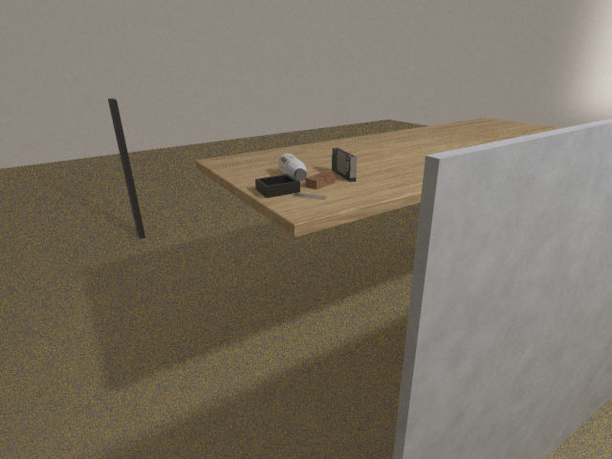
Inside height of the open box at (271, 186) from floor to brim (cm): 2.0
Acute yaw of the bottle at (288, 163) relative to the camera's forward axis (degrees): 18
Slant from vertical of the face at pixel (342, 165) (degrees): 0
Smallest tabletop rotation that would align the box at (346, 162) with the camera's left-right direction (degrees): 71
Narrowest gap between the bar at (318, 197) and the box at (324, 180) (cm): 4.9
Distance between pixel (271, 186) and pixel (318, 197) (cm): 11.6
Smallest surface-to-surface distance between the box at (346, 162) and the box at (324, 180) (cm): 3.9
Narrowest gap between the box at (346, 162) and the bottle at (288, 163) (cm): 9.8
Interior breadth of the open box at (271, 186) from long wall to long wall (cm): 6.0
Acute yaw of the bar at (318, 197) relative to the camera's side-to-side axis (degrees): 19
